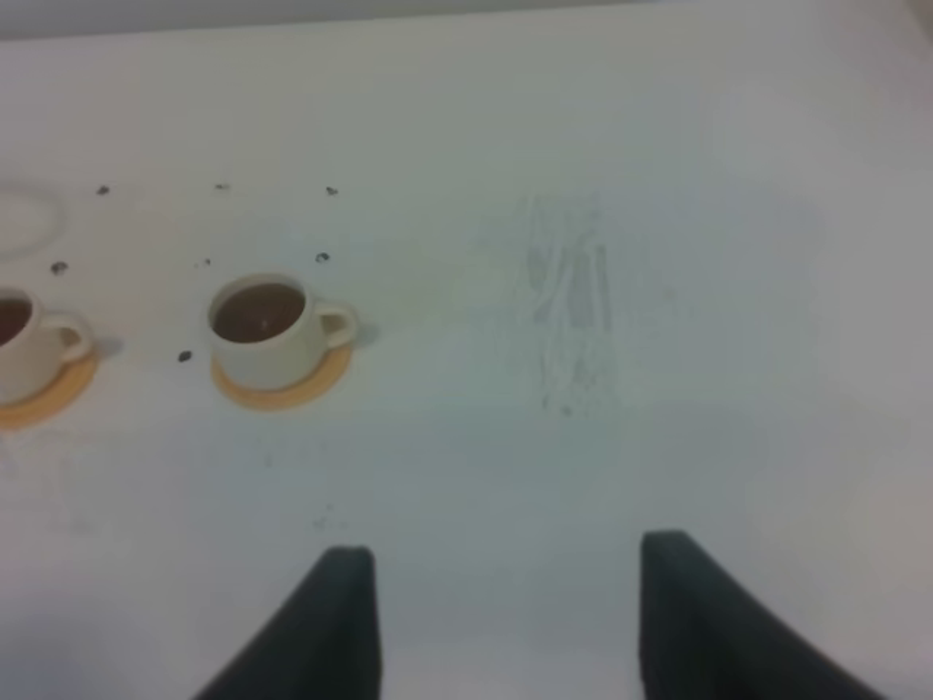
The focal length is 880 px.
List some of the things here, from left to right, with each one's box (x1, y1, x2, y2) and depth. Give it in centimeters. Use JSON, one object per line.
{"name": "round wooden coaster", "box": [0, 353, 99, 429], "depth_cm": 46.6}
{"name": "white coffee cup", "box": [207, 274, 359, 391], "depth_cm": 42.9}
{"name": "round wooden coaster", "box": [211, 344, 353, 411], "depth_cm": 45.8}

